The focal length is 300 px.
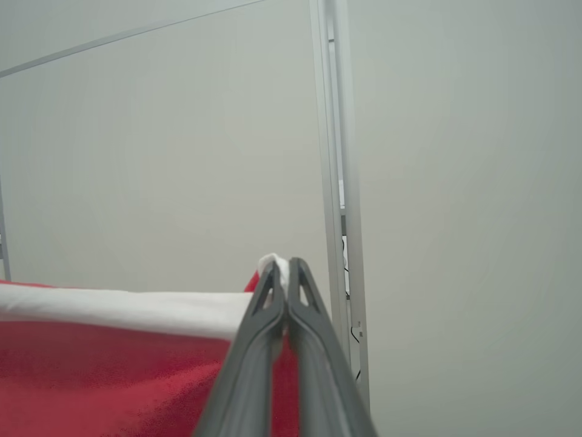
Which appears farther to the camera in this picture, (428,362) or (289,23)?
(289,23)

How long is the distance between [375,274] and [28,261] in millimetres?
938

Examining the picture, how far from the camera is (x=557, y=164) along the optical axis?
22.45 inches

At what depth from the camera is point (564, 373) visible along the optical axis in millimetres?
557

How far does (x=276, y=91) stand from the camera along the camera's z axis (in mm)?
692

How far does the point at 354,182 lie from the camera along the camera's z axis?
0.655 m

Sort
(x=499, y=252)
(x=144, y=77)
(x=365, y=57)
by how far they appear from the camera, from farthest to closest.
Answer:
1. (x=144, y=77)
2. (x=365, y=57)
3. (x=499, y=252)

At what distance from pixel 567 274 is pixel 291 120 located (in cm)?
63.0

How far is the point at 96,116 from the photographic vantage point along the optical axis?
78.0 cm

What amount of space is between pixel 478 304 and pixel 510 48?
1.624ft

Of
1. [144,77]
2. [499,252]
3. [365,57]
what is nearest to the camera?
[499,252]

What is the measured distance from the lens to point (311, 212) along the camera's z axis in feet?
2.214

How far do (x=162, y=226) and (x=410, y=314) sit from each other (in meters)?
0.610

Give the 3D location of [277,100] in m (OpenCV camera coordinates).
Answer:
(-0.032, -0.262, 0.691)

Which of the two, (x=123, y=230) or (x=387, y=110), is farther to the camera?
(x=123, y=230)

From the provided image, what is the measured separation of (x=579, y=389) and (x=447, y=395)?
0.244m

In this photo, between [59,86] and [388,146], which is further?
[59,86]

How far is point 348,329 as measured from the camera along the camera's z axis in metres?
0.652

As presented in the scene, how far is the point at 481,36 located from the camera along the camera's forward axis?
1.961 feet

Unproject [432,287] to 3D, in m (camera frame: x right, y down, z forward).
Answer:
(0.293, 0.143, 0.620)

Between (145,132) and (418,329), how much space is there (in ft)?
2.568

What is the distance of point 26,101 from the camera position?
0.830 metres

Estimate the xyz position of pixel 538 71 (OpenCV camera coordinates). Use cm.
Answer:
(45.9, -27.3, 57.4)
